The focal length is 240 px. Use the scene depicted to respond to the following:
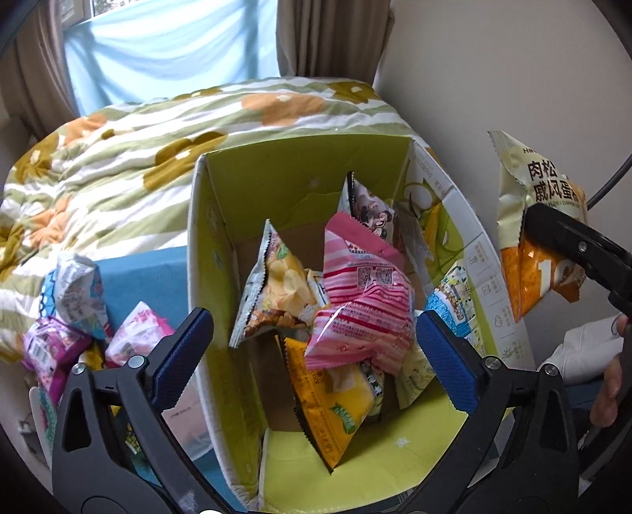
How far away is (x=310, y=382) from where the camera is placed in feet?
0.469

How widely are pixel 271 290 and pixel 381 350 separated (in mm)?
97

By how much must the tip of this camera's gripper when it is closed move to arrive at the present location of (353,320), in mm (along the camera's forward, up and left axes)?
(15, -13, -24)

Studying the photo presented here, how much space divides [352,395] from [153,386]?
13.3 centimetres

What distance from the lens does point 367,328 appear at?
0.149 metres

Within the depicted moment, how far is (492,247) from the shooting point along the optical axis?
0.182m

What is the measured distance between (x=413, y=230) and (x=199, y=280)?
25.1 cm

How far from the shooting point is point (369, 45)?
0.915 metres

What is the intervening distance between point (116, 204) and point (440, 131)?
113.7 centimetres

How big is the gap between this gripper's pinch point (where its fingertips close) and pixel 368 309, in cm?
4.1

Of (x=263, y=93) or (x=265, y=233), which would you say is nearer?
(x=265, y=233)

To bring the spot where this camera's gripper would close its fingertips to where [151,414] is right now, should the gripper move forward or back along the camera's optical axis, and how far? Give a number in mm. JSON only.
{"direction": "back", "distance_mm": 89}

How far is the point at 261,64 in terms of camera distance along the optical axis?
1.046m

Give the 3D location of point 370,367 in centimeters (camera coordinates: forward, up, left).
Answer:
(15.8, -9.0, -4.0)

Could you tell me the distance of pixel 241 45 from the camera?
909mm

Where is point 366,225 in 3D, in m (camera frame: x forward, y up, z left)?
(0.231, 0.017, -0.048)

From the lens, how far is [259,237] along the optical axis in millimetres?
298

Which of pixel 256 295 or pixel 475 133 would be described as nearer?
pixel 256 295

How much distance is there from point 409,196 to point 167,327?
324mm

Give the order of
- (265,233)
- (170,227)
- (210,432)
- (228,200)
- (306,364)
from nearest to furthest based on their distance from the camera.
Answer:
(210,432) → (306,364) → (265,233) → (228,200) → (170,227)

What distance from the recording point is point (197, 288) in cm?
14.5

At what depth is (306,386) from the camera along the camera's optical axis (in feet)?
0.464

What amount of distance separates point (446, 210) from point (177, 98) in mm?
1115

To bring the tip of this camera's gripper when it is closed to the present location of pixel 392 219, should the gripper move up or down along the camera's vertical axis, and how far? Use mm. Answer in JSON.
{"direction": "up", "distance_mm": 58}

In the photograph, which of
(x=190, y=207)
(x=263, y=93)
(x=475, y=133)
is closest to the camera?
(x=190, y=207)

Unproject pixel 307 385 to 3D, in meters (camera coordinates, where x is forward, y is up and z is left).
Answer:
(0.142, -0.094, 0.005)

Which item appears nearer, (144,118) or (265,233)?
(265,233)
